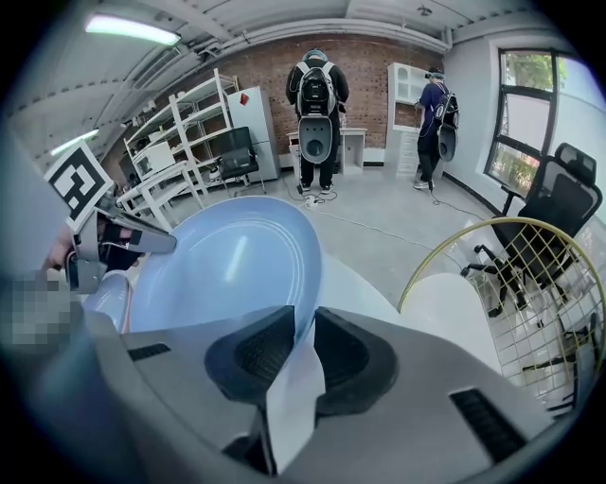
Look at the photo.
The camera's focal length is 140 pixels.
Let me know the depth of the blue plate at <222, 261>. ~15.2 cm
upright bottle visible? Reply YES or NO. NO
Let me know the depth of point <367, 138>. ~218.0 cm
